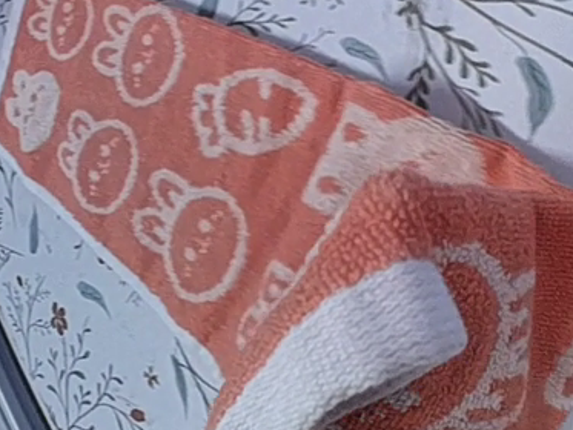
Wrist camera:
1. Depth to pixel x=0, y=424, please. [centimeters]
32.7 centimeters.
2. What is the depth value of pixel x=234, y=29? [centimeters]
21.0 centimeters.
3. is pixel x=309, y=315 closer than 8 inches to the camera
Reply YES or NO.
YES.
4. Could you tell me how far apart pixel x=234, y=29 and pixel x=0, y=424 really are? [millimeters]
324 millimeters.
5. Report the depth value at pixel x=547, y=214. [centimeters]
11.9 centimeters.
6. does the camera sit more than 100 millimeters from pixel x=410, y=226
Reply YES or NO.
NO.
